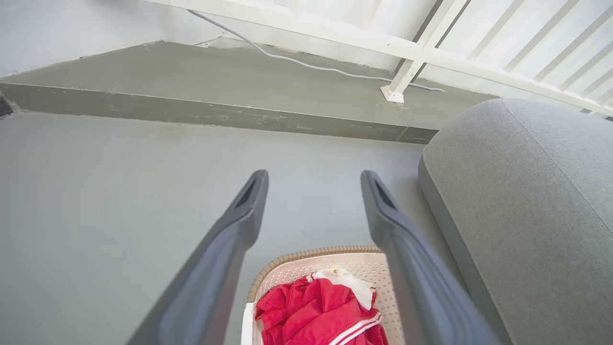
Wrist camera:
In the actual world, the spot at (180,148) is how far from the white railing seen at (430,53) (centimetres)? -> 73.8 centimetres
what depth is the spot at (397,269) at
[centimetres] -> 6.8 centimetres
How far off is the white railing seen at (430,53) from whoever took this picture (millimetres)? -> 683 millimetres
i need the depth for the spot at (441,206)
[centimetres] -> 54.0 centimetres
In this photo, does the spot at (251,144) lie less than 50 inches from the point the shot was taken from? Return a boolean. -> true
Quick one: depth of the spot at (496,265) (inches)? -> 16.2 inches
